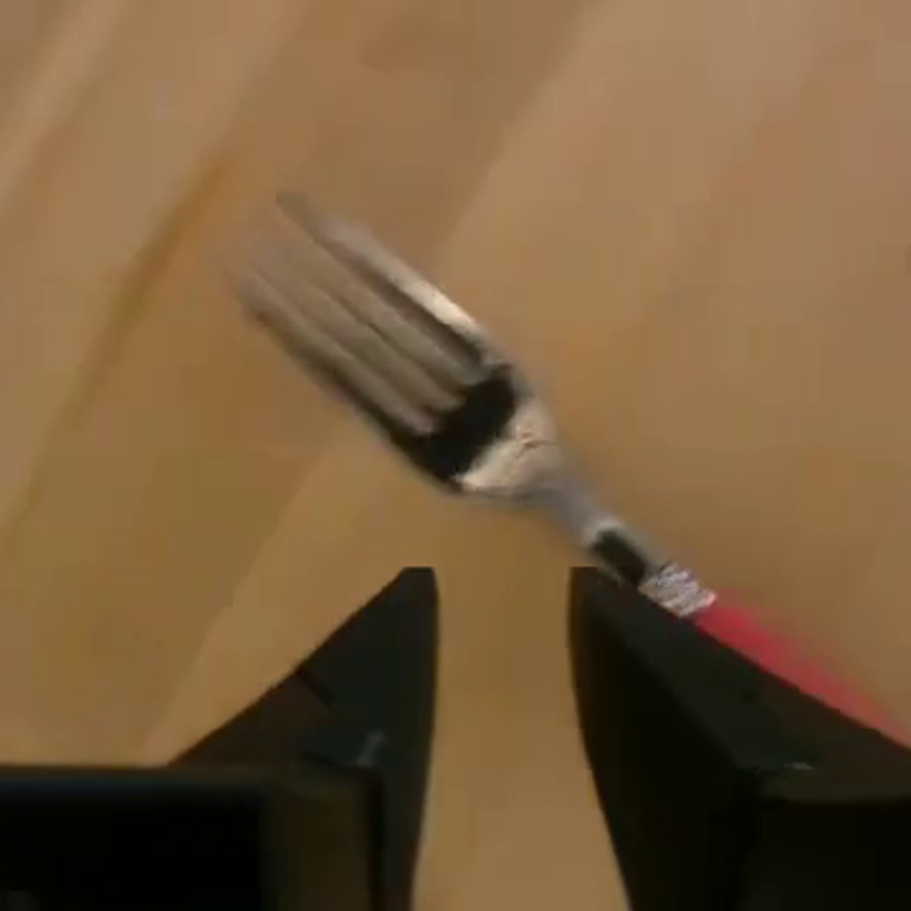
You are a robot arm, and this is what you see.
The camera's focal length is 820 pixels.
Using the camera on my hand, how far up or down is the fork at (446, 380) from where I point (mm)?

Up: 15 mm

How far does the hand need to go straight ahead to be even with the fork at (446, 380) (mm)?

64 mm

